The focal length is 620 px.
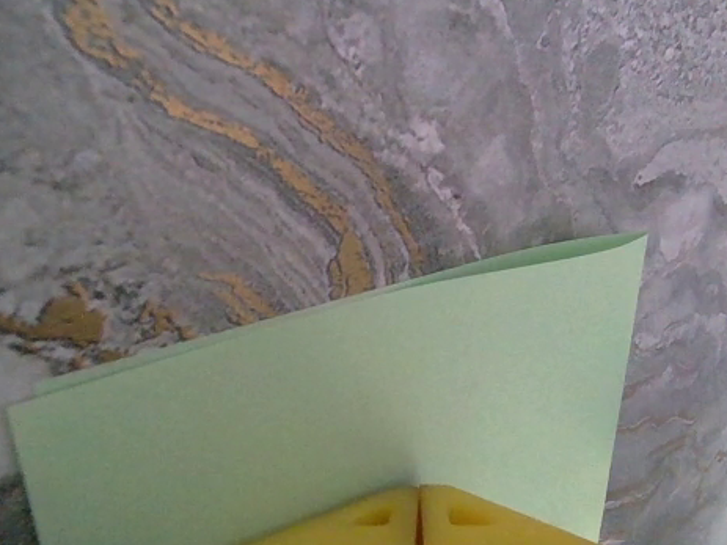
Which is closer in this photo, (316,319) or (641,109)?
(316,319)

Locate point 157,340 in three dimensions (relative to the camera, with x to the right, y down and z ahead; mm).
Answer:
(-20, 7, 62)

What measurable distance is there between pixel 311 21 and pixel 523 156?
0.133ft

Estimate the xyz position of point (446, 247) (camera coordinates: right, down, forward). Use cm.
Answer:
(1.2, -0.3, 8.5)

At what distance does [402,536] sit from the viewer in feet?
0.237

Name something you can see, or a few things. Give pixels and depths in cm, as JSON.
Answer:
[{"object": "sheet", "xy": [352, 398], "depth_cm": 7.9}]

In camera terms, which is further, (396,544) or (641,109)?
(641,109)

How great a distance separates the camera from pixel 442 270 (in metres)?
0.086

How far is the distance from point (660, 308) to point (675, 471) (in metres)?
0.059

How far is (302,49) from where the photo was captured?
65 millimetres

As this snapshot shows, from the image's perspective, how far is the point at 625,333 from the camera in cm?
12.0

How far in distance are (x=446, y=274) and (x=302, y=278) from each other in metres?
0.024

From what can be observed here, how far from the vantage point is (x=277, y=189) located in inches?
2.63

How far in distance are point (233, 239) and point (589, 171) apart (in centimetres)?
6.6

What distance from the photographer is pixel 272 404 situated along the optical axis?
0.234 ft

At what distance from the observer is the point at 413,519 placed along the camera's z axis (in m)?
0.077

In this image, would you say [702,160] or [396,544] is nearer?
[396,544]

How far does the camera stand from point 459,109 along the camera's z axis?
81 mm
